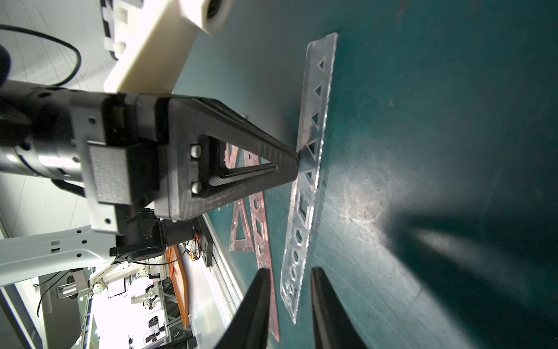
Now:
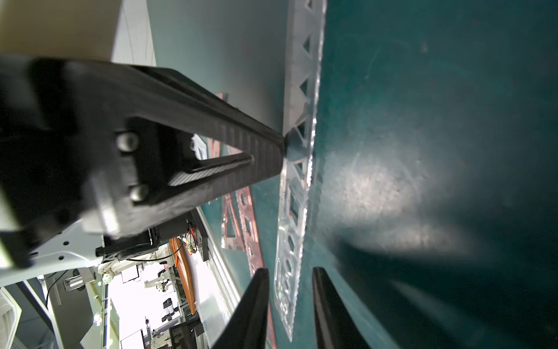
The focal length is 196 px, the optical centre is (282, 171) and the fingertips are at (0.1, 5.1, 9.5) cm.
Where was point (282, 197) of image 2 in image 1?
[293, 200]
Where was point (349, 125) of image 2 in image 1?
[346, 146]
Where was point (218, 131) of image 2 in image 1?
[255, 146]
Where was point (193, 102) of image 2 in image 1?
[240, 126]
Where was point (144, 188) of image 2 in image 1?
[199, 185]
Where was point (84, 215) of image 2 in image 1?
[157, 202]
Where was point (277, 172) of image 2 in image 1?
[294, 178]
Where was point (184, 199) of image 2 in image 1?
[225, 194]
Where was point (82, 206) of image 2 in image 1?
[157, 195]
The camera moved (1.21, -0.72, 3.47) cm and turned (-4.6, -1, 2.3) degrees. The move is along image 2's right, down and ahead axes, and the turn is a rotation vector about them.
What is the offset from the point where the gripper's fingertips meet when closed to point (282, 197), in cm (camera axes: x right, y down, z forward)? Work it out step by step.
Same point in image 1: (293, 200)
Lens distortion: small
Corrected for the turn = (293, 200) rotated by (4.6, 1, -2.3) degrees = (297, 184)
Disparity in x = 297 - 282 = 15 px
Pixels from centre = 297 - 282 = 15 px
Depth = (focal length * move right - pixels from centre * move ahead) / disparity = (196 * 1.21 - 15 * 3.47) / 15 = (237.16 - 52.05) / 15 = 185.11 / 15 = 12.3 cm
Right of the camera = (x - centre x) * depth / focal length = (282 - 282) * 12.3 / 196 = 0.0 cm
Down from the camera = (y - centre y) * depth / focal length = (197 - 171) * 12.3 / 196 = 1.6 cm
Offset = (right, down, depth) - fingertips = (0.0, 1.6, 12.3) - (0.1, 5.1, 9.5) = (-0.1, -3.5, 2.8) cm
Would closing now pinch that exact spot? no
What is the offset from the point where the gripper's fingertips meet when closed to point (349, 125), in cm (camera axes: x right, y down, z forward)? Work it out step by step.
Same point in image 1: (346, 146)
Lens distortion: small
Corrected for the turn = (346, 146) rotated by (4.6, 1, -2.3) degrees = (349, 127)
Disparity in y = 127 - 125 = 2 px, too small to triangulate
Depth by eye: about 8.2 cm
Right of the camera = (x - centre x) * depth / focal length = (349 - 282) * 8.2 / 196 = 2.8 cm
Down from the camera = (y - centre y) * depth / focal length = (125 - 171) * 8.2 / 196 = -1.9 cm
Offset = (right, down, depth) - fingertips = (2.8, -1.9, 8.2) - (0.1, 5.1, 9.5) = (2.7, -7.0, -1.3) cm
Would closing now pinch that exact spot? no
